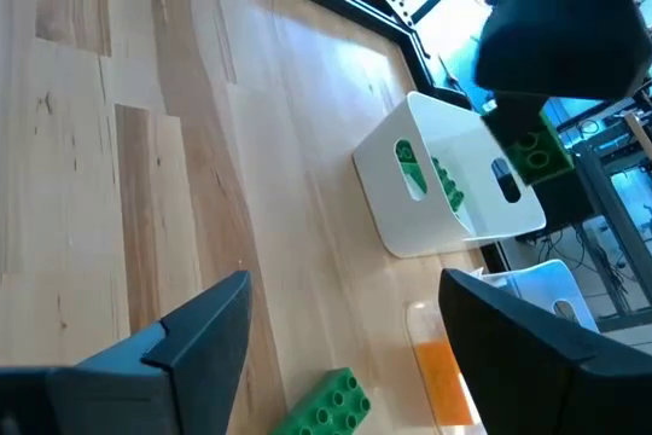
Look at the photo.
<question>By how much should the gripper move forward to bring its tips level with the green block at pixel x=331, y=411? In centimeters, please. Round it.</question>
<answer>9</answer>
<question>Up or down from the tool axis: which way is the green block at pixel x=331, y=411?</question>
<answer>down</answer>
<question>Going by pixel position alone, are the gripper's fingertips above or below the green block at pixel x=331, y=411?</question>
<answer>above</answer>
